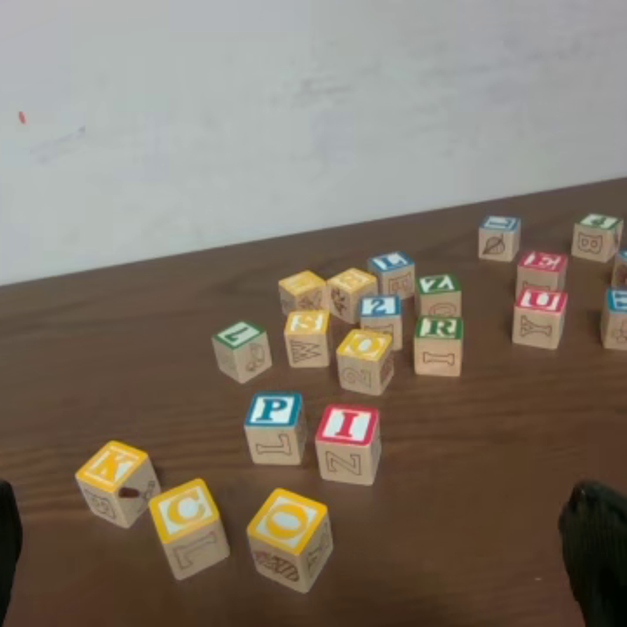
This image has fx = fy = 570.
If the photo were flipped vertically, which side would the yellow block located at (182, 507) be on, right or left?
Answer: left
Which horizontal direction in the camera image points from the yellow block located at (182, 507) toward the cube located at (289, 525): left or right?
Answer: right
